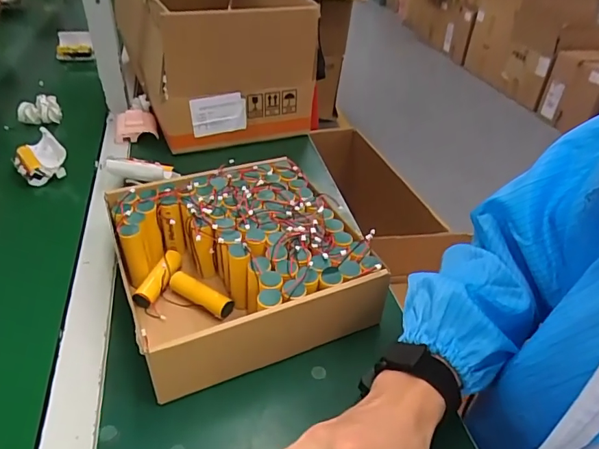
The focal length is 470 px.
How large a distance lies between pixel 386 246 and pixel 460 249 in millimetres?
449

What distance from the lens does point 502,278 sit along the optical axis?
37.2 cm

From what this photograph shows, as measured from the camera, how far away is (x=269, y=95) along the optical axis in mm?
740

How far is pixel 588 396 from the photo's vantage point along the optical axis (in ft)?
0.80

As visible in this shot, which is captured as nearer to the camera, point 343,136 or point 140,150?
point 140,150

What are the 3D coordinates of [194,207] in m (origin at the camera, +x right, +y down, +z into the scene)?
(-0.111, -0.019, 0.495)

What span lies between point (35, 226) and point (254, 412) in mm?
438

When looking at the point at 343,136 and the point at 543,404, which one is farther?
the point at 343,136

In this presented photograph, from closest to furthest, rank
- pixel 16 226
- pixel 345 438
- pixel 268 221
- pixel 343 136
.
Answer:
pixel 345 438 → pixel 268 221 → pixel 16 226 → pixel 343 136

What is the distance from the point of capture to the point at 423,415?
1.008 ft

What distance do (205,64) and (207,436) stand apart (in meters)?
0.63

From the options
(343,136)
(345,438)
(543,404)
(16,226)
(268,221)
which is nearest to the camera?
(345,438)

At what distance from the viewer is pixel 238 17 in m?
0.66

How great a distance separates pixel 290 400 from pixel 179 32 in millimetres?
558

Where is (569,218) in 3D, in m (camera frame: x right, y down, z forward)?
(0.197, -0.004, 0.340)

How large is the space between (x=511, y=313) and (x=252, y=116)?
515 mm

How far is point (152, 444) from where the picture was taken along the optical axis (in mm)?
370

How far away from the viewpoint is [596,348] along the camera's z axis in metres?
0.26

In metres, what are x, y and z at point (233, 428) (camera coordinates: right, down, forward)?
(-0.055, 0.169, 0.385)

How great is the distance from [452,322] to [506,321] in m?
0.05

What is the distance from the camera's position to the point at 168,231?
51.9cm

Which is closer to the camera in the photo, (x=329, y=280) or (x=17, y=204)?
(x=329, y=280)

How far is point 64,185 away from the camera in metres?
0.68
